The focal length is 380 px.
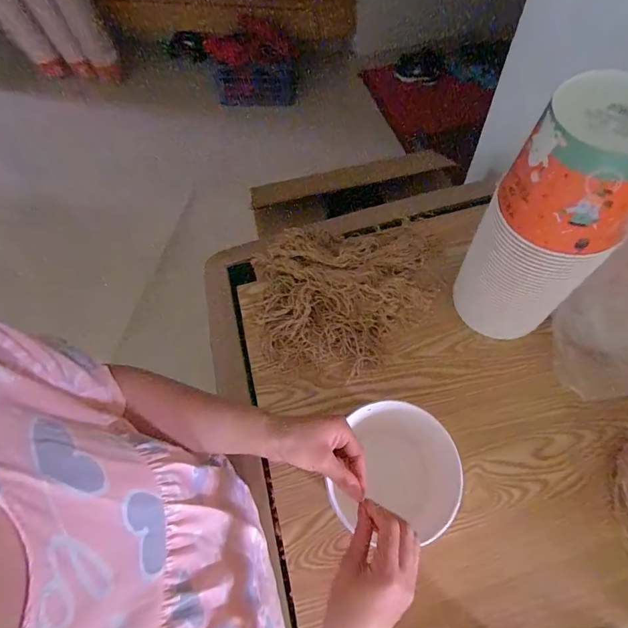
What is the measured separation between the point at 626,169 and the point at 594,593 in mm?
530

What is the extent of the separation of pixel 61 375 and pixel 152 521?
136 mm

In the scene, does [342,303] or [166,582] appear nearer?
[166,582]

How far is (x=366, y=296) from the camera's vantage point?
646 mm

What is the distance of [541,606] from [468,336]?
0.374 m

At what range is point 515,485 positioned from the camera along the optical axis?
0.536m

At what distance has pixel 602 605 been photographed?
1.561 feet

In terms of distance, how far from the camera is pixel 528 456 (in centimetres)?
55.4

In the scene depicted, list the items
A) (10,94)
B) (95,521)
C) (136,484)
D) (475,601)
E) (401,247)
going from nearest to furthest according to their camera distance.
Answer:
(95,521) < (136,484) < (10,94) < (475,601) < (401,247)

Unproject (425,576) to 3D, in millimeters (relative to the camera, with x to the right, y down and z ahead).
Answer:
(155, 353, 517)

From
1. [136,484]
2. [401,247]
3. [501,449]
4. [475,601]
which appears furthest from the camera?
[401,247]

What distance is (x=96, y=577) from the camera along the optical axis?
0.253 metres

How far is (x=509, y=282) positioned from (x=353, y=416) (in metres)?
0.320

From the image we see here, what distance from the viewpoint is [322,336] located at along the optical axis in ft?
2.155

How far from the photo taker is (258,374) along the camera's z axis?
664 millimetres

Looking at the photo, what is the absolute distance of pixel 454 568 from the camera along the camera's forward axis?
1.688 feet

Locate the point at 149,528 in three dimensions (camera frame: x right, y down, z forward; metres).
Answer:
(-0.119, 0.156, 0.295)

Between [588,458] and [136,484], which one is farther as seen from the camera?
[588,458]

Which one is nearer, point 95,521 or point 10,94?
point 95,521

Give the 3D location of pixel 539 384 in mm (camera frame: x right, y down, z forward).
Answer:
(369, 113, 592)

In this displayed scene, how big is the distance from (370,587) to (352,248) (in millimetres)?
505

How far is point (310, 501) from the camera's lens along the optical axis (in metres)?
0.569

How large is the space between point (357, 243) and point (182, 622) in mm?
570
